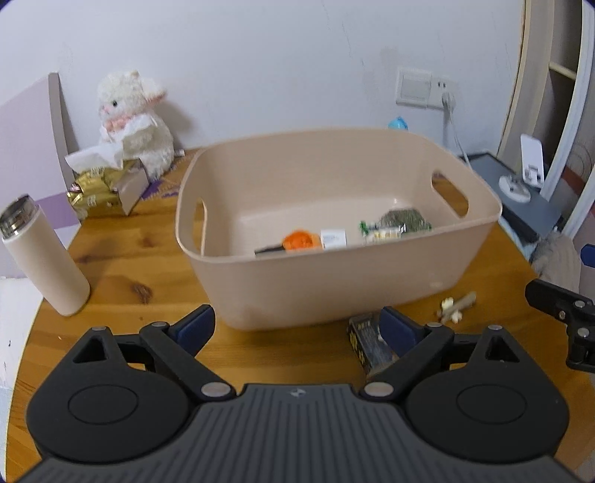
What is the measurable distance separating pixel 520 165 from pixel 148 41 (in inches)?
43.28

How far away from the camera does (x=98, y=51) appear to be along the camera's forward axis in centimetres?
36.7

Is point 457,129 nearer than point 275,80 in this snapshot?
No

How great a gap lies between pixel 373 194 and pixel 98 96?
537 millimetres

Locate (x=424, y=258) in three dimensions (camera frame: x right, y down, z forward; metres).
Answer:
(0.101, 0.013, 0.207)

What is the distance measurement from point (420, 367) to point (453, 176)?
11.57 inches

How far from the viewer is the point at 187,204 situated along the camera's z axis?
0.233 meters

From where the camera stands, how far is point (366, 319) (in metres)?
0.243

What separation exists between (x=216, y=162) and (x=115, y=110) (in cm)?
29.1

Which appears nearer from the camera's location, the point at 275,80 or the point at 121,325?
the point at 121,325

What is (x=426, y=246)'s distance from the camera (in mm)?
194

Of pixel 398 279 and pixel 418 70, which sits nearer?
pixel 398 279

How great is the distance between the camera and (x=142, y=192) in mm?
450

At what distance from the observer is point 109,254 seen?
0.342m

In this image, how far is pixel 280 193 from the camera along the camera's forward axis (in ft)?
1.225

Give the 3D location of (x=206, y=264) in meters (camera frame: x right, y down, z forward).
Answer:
(-0.060, 0.015, 0.173)

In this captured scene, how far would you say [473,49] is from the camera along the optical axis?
456 millimetres

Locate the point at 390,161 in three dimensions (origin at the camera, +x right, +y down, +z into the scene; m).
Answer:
(0.131, -0.115, 0.366)

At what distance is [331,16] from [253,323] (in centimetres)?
56.6

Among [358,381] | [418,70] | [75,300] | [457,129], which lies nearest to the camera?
[358,381]

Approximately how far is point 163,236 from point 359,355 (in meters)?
0.306

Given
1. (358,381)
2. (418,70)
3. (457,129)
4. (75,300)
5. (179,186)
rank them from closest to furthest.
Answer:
(358,381) < (75,300) < (179,186) < (418,70) < (457,129)

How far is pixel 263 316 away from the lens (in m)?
0.229
